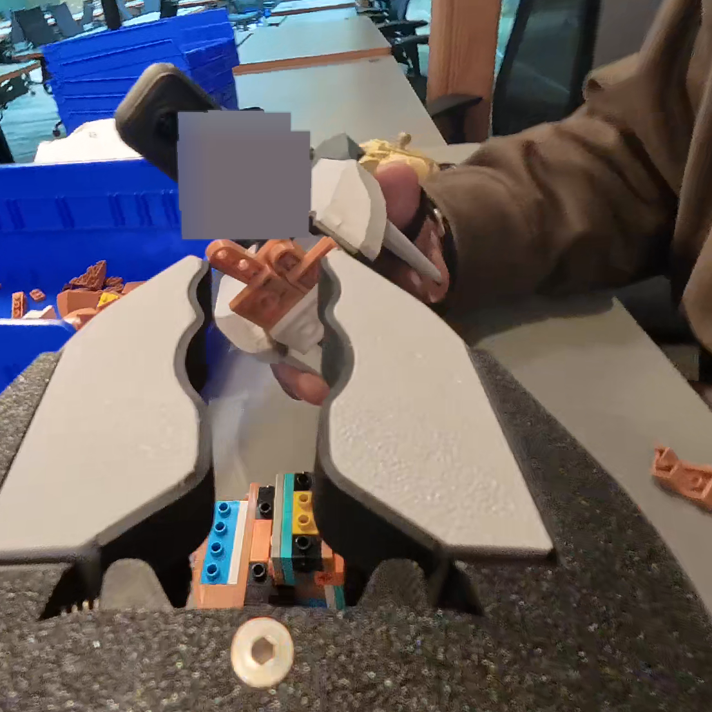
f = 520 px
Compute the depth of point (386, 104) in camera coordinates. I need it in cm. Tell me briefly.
The estimated depth of point (386, 104) from the camera is 108.6 cm.

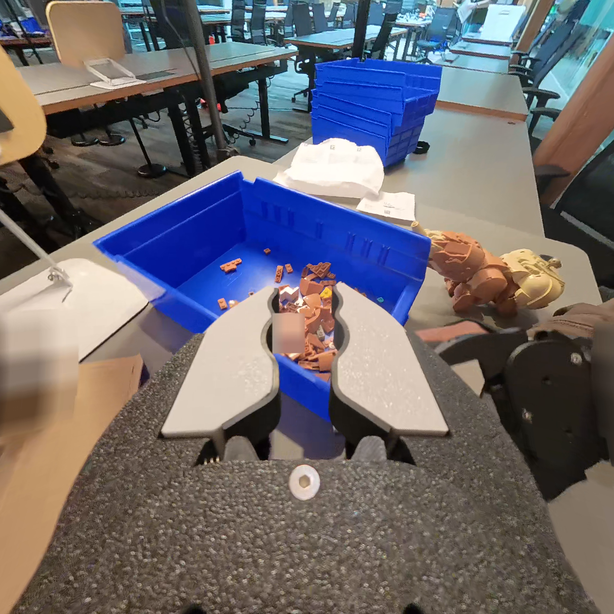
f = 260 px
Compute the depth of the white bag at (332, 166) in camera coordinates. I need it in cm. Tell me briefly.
The estimated depth of the white bag at (332, 166) from the camera is 56.7 cm.

